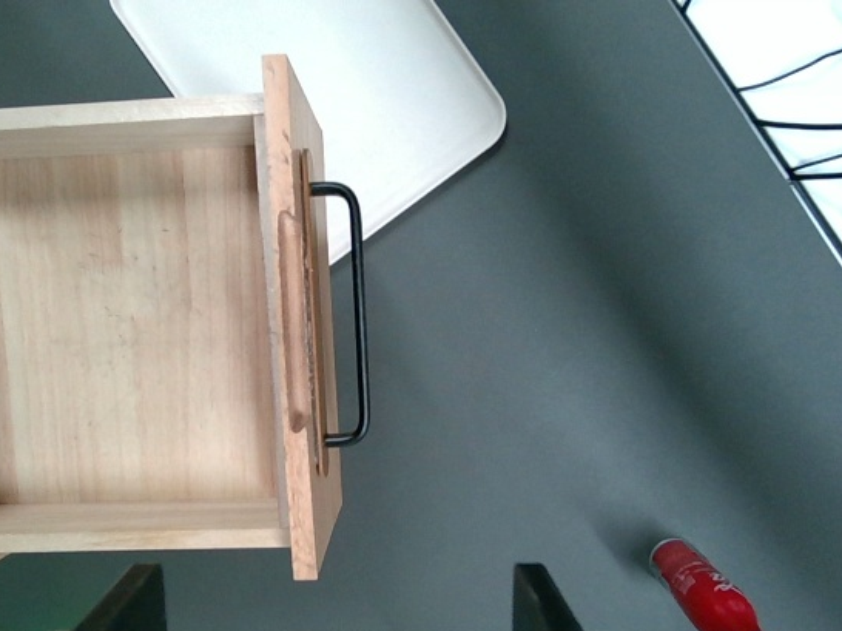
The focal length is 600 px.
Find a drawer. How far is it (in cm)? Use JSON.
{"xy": [102, 324], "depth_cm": 45.3}
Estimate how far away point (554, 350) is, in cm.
63.2
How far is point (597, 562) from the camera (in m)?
0.65
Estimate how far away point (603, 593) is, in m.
0.66
